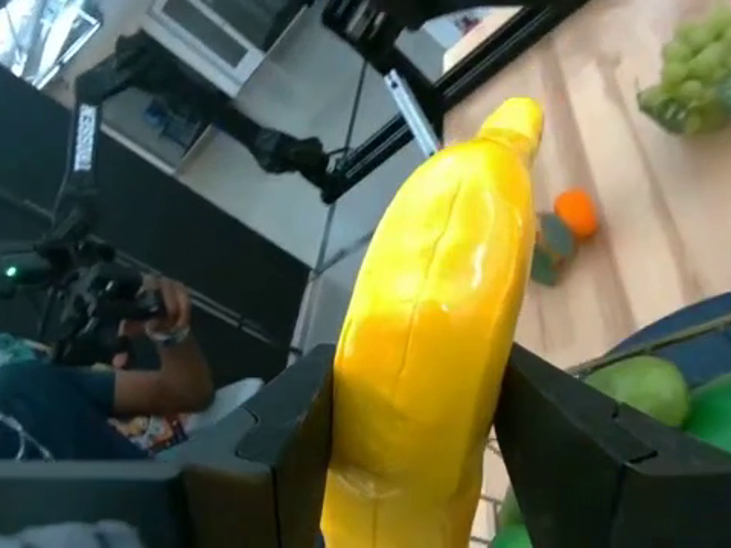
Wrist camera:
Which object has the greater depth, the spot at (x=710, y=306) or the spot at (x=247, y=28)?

spot at (x=247, y=28)

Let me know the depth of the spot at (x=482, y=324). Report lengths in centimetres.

8

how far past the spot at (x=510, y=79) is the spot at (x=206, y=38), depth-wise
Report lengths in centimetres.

460

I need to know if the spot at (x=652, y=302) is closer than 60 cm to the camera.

yes

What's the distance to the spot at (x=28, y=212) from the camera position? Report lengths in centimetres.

176

